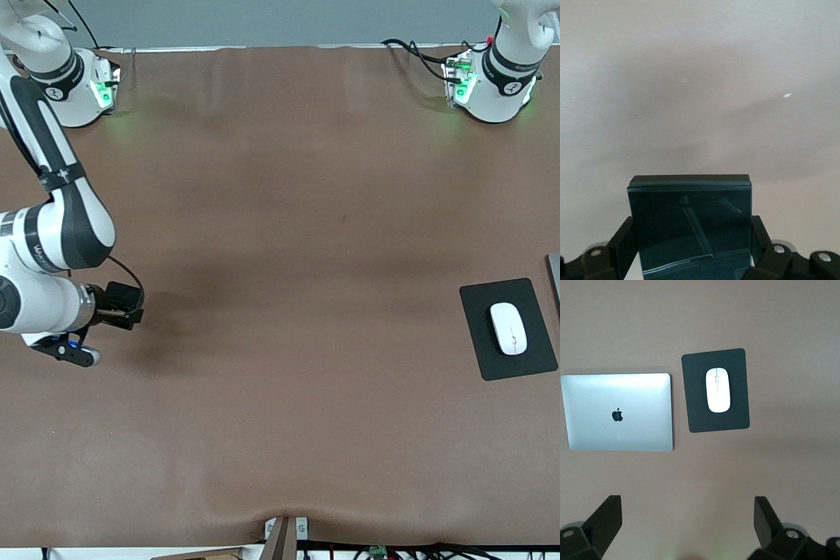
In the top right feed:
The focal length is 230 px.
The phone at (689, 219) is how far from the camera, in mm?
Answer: 141 mm
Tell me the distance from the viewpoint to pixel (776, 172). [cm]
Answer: 25.0 cm
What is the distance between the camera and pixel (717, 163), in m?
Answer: 0.251 m
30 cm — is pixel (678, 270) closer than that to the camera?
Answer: yes
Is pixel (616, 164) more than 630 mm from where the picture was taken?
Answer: no
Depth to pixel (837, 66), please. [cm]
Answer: 20.0 cm
